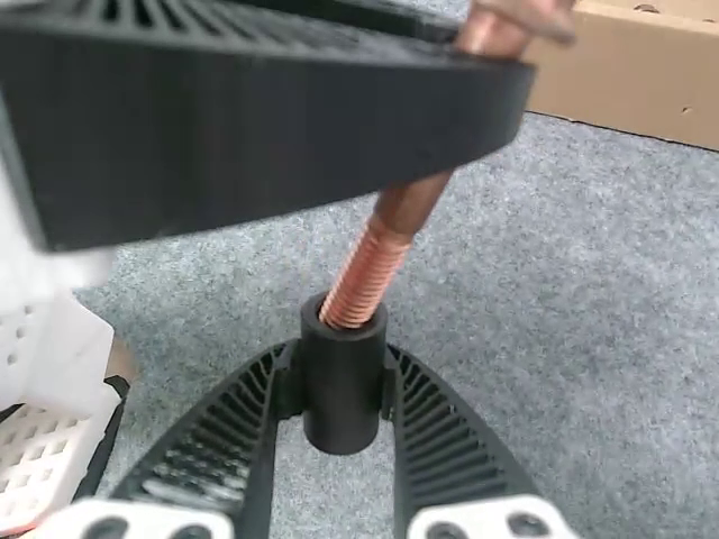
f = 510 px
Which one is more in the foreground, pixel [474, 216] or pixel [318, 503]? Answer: Pixel [318, 503] sits closer.
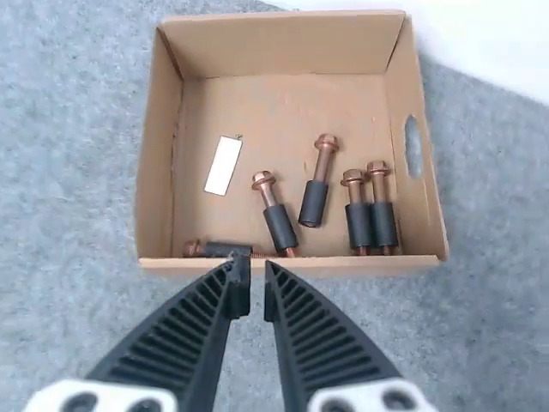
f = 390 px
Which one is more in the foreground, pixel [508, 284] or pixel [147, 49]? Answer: Pixel [508, 284] sits closer.
